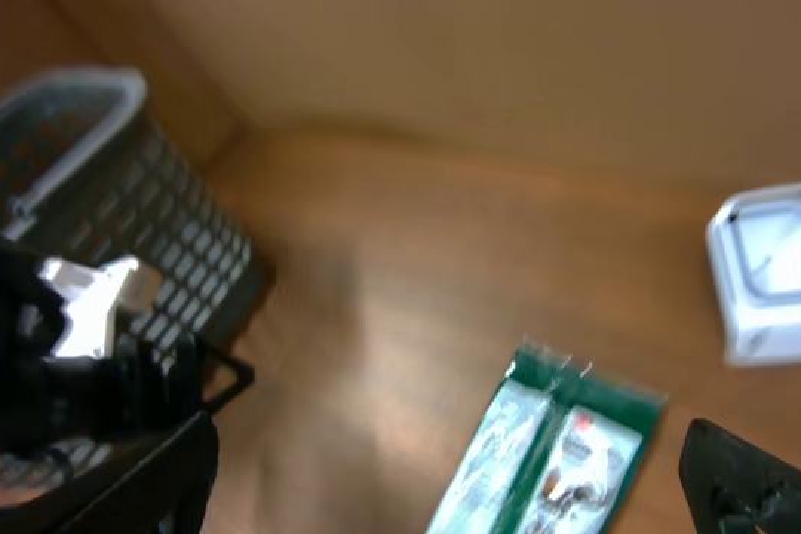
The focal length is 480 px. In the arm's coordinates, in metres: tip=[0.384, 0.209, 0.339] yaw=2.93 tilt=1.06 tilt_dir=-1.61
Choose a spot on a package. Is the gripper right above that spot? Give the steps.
Package: pixel (545, 475)
Spot straight below the gripper: below the image
Error right in the image ≈ -0.019 m
Error up in the image ≈ 0.061 m
Image right, in the arm's axes = (cos(yaw), sin(yaw)) = (cos(2.93), sin(2.93)) = (-0.978, 0.210)
Image up, in the arm's axes = (-sin(yaw), cos(yaw)) = (-0.210, -0.978)
Move = error right · image right + error up · image up = -0.019 · (-0.978, 0.210) + 0.061 · (-0.210, -0.978) = (0.006, -0.064) m
New position = tip + move = (0.384, 0.209) + (0.006, -0.064) = (0.390, 0.145) m
Length of the move = √(0.006² + (-0.064)²) = 0.064 m
Lined up (within 0.02 m)? 0.064 ≥ 0.02, so no
